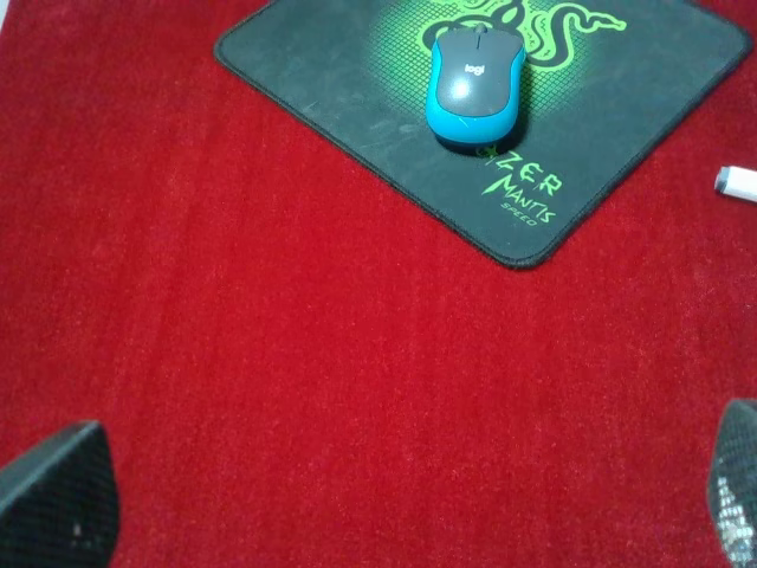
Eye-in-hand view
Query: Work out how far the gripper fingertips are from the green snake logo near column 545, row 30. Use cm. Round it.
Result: I estimate 43cm.
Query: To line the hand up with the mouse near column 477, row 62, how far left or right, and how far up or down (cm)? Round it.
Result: That's 5cm right and 3cm up.
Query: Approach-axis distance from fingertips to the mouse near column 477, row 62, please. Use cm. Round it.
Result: Around 34cm to go.
